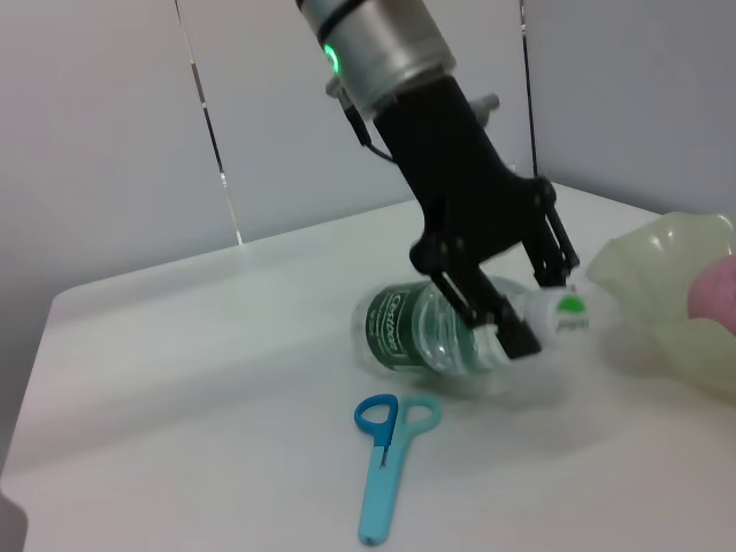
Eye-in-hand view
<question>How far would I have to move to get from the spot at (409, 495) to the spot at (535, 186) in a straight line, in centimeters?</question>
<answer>~17.1 centimeters</answer>
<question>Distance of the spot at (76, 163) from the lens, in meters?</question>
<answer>~0.769 meters</answer>
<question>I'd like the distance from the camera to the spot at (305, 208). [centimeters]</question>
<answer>~86.8 centimeters</answer>
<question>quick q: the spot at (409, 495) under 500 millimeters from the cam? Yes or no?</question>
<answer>yes</answer>
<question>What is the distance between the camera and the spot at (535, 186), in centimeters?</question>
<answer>~34.8 centimeters</answer>
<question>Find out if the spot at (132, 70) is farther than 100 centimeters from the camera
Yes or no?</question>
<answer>no</answer>
